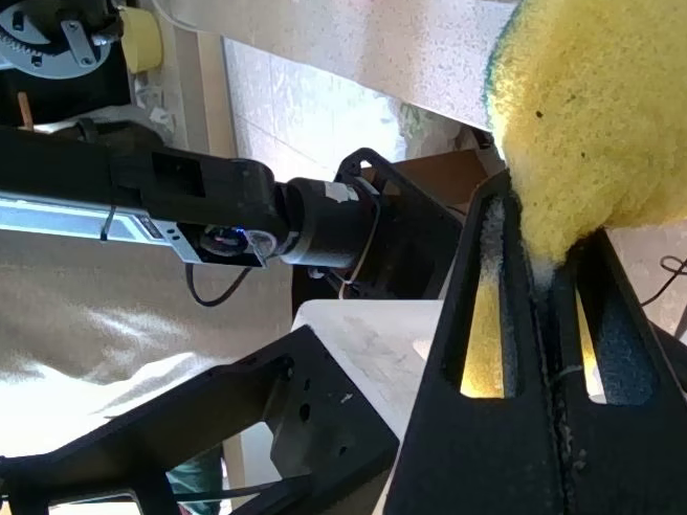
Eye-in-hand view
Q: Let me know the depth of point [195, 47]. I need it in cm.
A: 128.0 centimeters
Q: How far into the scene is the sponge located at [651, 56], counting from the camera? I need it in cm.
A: 10.1 centimeters
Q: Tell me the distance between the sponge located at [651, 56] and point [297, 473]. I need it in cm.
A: 25.9 centimeters
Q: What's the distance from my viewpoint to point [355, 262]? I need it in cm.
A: 69.3 centimeters
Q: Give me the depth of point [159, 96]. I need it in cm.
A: 138.3 centimeters
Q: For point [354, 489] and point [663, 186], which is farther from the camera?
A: point [354, 489]
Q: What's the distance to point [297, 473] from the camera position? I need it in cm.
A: 31.5 centimeters
